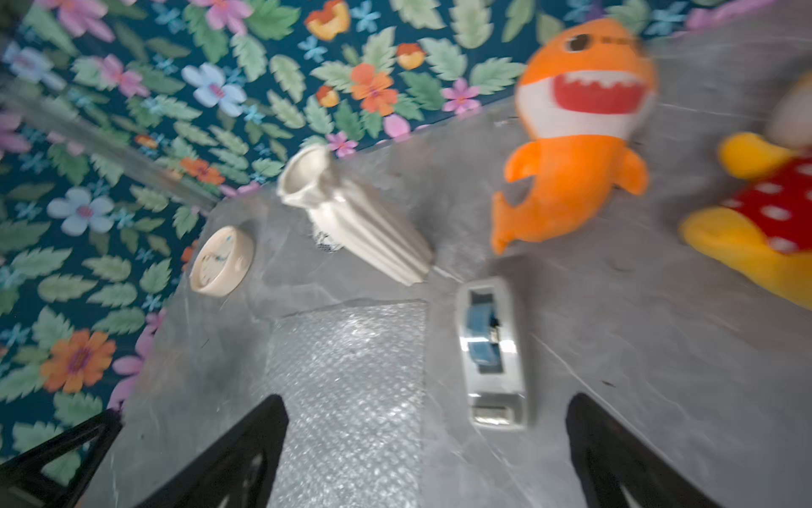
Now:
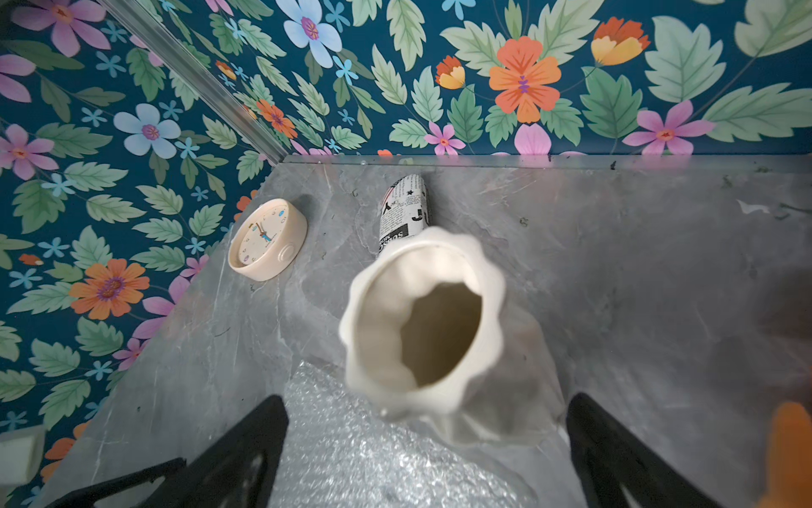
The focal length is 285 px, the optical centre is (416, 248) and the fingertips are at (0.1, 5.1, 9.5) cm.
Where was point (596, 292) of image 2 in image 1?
[440, 194]
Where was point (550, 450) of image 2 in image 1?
[431, 278]
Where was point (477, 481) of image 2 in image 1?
[396, 311]
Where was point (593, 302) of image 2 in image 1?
[440, 199]
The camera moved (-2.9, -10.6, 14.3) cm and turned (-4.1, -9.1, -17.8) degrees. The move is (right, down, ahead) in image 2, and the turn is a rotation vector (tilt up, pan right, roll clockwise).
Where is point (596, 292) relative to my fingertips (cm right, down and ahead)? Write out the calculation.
In image 1: (440, 194)
Lens distortion: small, but non-square pixels can throw off triangulation
Depth by eye ≈ 23.1 cm
Right of the camera ≈ 14.5 cm
Down from the camera ≈ 3.4 cm
From the fingertips = (right, down, depth) − fingertips = (14.5, 3.4, 23.1) − (0.1, 5.1, 9.5) = (14.4, -1.7, 13.6) cm
Would the fingertips close on that exact spot? no
